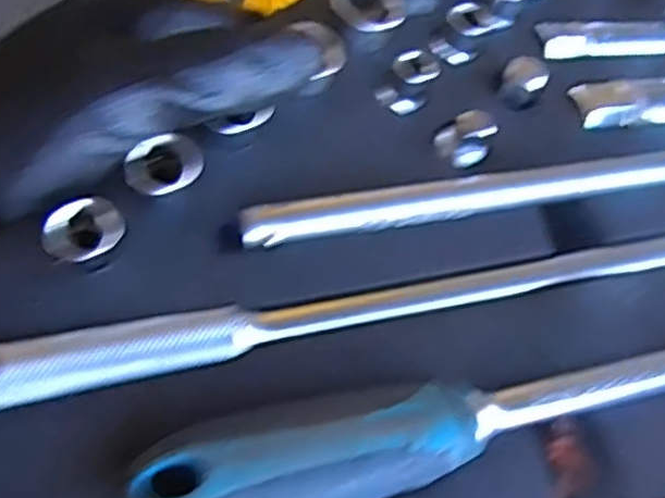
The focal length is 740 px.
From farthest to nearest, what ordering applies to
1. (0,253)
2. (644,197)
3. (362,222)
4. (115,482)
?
(644,197) > (362,222) > (0,253) > (115,482)

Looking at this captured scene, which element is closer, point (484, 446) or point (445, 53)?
point (484, 446)

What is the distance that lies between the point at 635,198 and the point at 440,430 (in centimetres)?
13.1

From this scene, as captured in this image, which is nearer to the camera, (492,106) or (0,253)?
(0,253)

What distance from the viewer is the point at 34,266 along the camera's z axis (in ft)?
0.747

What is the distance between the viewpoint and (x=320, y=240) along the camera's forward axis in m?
0.246

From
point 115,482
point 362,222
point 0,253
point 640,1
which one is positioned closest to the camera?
point 115,482

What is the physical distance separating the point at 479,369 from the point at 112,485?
4.62 inches

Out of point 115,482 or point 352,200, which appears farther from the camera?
point 352,200

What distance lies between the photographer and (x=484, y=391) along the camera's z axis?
0.770 feet

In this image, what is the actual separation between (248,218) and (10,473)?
0.340ft

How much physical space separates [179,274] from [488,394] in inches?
4.13

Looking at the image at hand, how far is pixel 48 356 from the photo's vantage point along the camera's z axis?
22.0 cm

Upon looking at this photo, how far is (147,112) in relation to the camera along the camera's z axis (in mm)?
222

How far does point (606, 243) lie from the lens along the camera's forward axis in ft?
0.903

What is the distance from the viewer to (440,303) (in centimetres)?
25.3

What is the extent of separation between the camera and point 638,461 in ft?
0.774

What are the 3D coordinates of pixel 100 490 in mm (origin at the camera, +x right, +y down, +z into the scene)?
(-65, 67, 203)

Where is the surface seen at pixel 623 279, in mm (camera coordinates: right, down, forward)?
(102, 11, 267)

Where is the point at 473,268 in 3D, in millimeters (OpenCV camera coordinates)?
(49, 7, 260)

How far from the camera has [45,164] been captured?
22.0cm

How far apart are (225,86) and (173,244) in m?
0.053

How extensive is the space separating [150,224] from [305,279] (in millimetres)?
54
